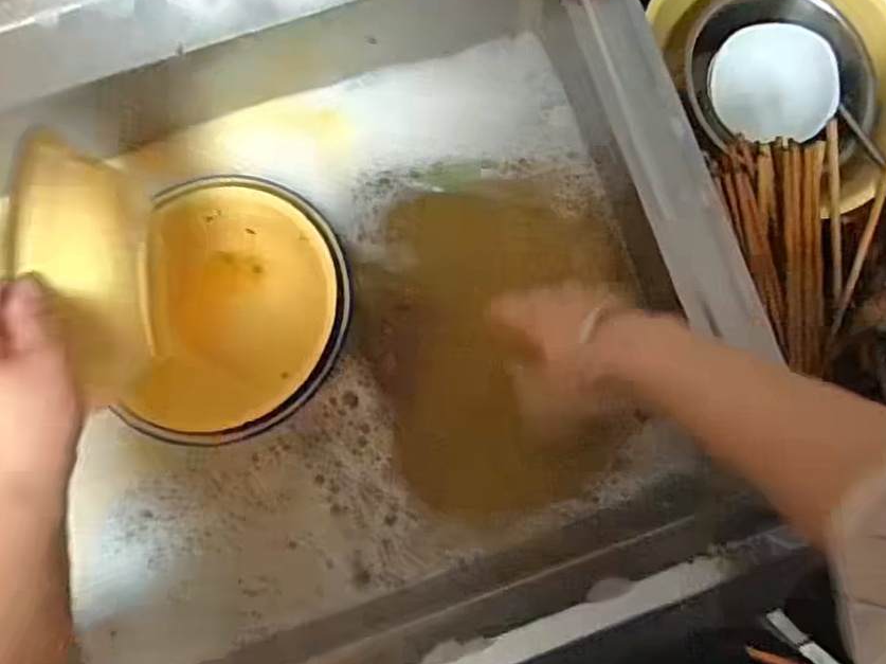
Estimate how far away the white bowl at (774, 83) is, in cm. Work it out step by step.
Edge pixels: (708, 82), (840, 82)
Actual size ~ 12.1 cm
Size in pixels = 840 - 708 = 132 px
Focal length ~ 690 px
Distance from the camera = focal length * actual size / size in pixels = 690 * 12.1 / 132 = 63.2 cm
